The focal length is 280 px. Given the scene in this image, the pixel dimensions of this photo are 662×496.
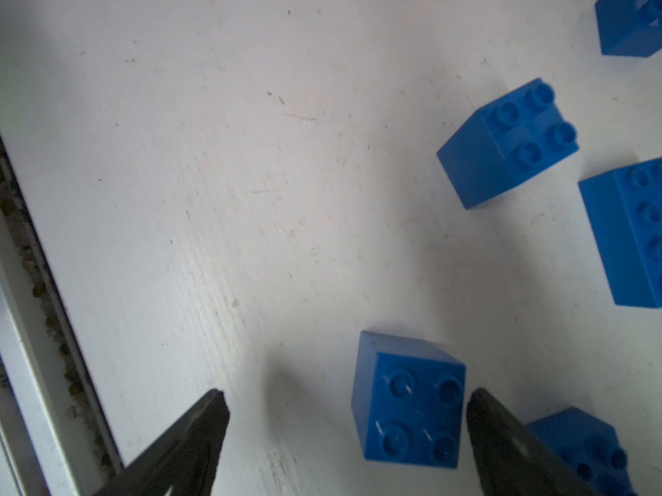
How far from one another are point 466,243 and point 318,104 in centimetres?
9.8

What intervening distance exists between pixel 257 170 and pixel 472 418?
128 mm

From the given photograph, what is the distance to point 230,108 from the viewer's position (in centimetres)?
13.6

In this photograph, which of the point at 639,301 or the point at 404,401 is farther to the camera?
the point at 639,301

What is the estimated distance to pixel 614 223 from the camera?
12.8 centimetres

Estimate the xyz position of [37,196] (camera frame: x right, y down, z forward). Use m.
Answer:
(-0.127, -0.021, 0.129)

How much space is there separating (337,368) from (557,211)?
13.6 cm

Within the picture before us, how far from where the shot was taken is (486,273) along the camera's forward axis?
135 millimetres

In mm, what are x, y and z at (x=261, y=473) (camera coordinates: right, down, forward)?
(-29, 90, 122)

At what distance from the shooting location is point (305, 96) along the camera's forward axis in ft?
0.454

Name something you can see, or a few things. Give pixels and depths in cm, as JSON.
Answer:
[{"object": "blue cube", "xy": [410, 399], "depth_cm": 9.0}]

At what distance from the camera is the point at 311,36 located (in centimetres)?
14.2

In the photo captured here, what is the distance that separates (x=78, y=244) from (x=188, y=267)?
4.7 centimetres

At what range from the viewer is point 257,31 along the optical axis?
141 millimetres

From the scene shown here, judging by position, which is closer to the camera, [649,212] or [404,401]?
[404,401]

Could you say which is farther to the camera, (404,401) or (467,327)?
(467,327)

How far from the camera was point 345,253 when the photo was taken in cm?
13.3

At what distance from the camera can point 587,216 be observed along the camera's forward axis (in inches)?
5.52
